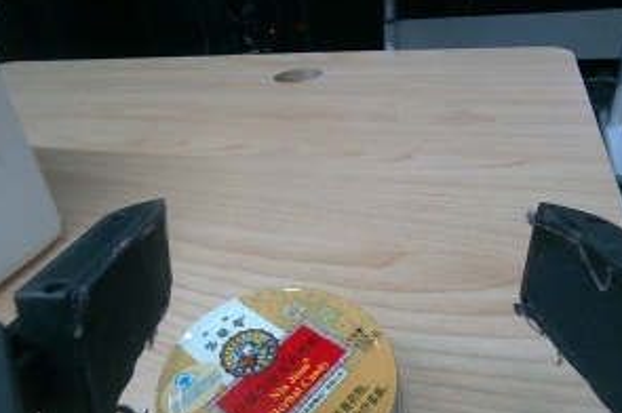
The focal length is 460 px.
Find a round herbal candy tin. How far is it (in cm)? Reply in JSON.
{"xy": [277, 390], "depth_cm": 12.8}
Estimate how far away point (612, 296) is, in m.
0.07
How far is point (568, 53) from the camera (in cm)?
42.3
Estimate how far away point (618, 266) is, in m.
0.07
